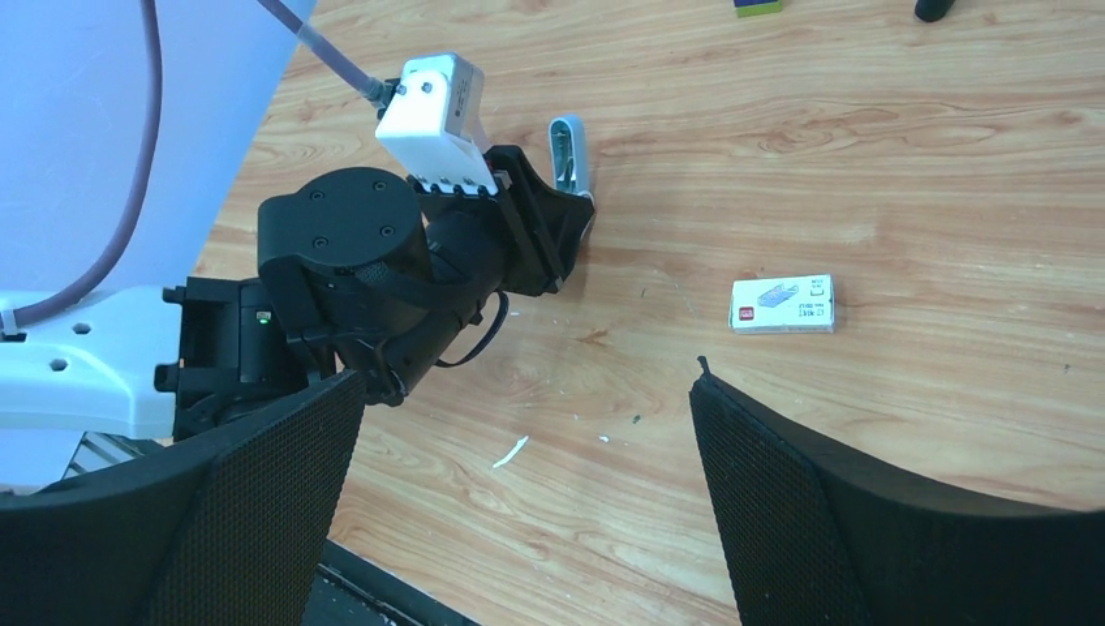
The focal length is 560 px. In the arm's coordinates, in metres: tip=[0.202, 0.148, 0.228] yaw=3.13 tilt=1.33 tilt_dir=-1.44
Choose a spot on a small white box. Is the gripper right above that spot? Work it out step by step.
Small white box: at (777, 305)
Where the gripper would land: (721, 483)
Gap right in the picture ~ 0.049 m
Gap up in the picture ~ 0.095 m
Picture right, in the arm's axes = (cos(yaw), sin(yaw)) = (cos(3.13), sin(3.13)) = (-1.000, 0.012)
Picture up, in the arm's axes = (-sin(yaw), cos(yaw)) = (-0.012, -1.000)
Move = gap right * picture right + gap up * picture up = 0.049 * (-1.000, 0.012) + 0.095 * (-0.012, -1.000) = (-0.050, -0.094) m
New position = tip + move = (0.202, 0.148) + (-0.050, -0.094) = (0.152, 0.054) m
Length of the move = sqrt((-0.050)**2 + (-0.094)**2) = 0.106 m
Lined up (within 0.02 m)? 0.106 >= 0.02, so no
